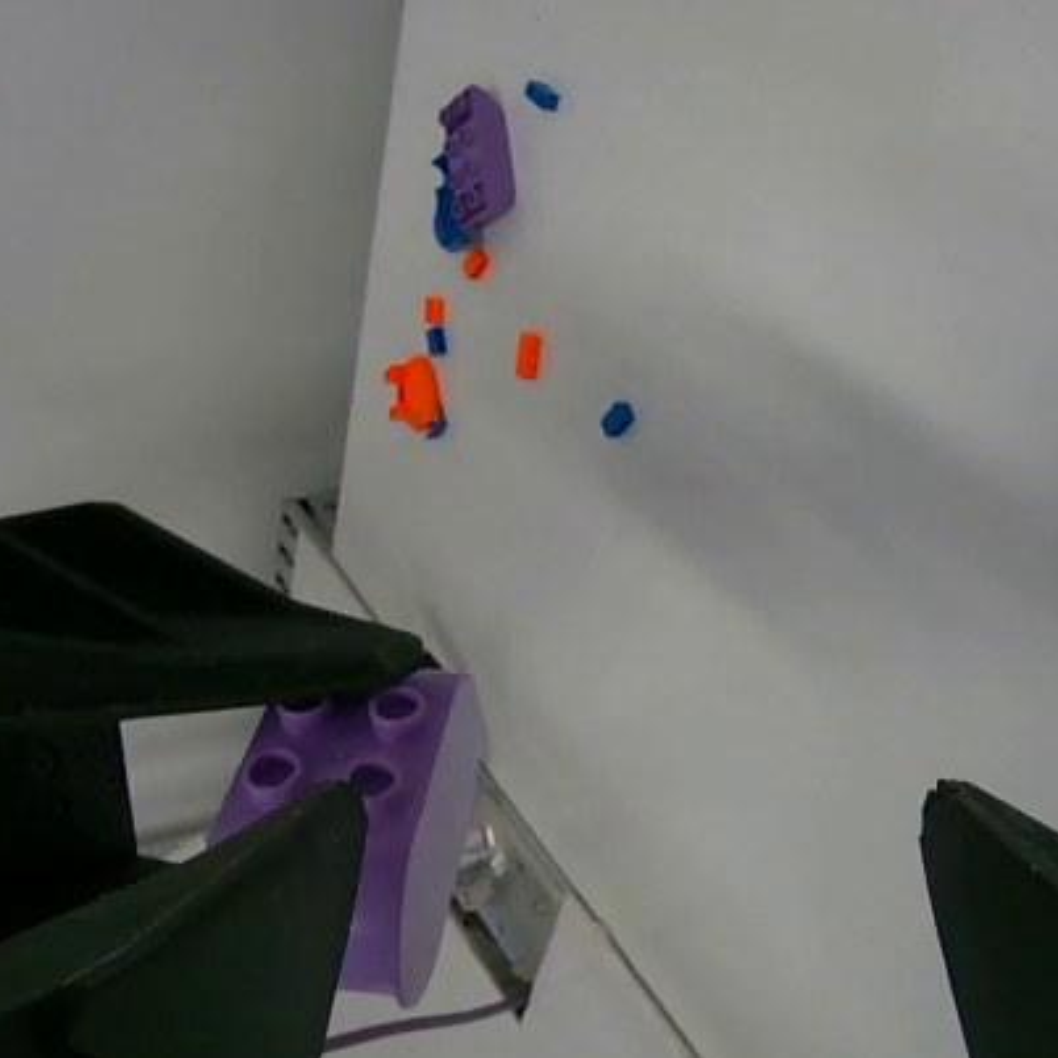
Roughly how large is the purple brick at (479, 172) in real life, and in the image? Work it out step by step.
Actual size ≈ 6.8 cm
Opposite edges: (467, 88), (487, 223)
Size in pixels = √((487 - 467)² + (223 - 88)²) = 136 px
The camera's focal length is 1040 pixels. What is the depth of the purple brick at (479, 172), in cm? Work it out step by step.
Distance = focal length · actual size / size in pixels = 1040 · 6.8 / 136 = 52.0 cm
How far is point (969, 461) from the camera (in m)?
0.358
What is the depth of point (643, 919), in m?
0.552
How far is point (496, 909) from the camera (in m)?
0.667
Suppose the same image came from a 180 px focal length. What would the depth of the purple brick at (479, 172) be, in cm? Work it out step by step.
Distance = focal length · actual size / size in pixels = 180 · 6.8 / 136 = 9.0 cm
